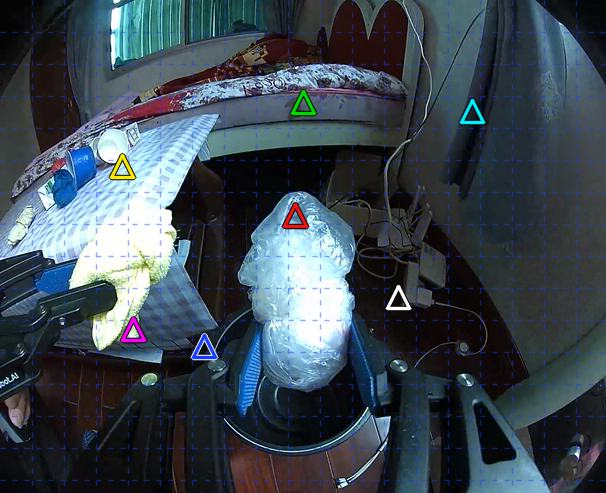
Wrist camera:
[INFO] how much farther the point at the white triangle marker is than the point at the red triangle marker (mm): 538
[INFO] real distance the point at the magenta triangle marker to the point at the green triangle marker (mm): 765
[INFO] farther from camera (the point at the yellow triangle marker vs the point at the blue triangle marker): point at the blue triangle marker
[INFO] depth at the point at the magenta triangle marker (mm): 113
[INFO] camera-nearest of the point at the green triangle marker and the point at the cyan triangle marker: point at the cyan triangle marker
